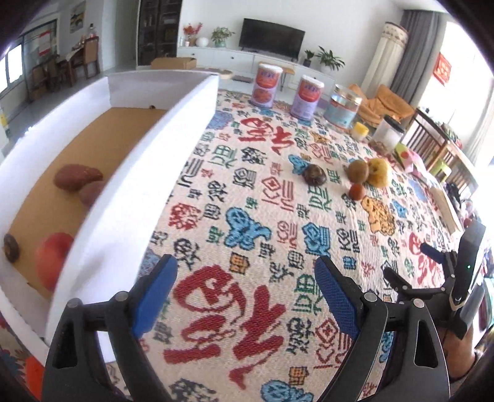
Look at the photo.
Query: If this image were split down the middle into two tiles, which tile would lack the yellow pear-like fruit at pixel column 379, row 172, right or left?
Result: left
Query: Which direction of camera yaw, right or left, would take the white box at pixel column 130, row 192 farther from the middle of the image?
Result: right
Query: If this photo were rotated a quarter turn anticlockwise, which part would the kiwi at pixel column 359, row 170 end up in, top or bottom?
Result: top
